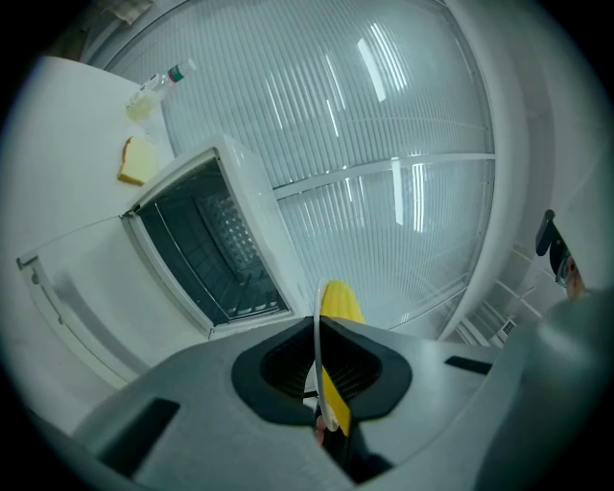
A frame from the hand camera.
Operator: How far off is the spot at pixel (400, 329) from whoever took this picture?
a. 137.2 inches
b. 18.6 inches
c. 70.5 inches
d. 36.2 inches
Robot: d
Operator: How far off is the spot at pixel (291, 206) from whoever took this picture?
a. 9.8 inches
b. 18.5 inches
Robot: b
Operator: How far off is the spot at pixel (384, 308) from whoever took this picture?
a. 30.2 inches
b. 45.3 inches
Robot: a
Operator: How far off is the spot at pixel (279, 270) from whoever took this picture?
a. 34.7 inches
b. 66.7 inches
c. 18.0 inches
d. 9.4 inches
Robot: d
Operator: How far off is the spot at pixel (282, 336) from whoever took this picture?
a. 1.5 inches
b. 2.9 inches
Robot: b
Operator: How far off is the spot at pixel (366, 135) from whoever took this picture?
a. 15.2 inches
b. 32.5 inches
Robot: a
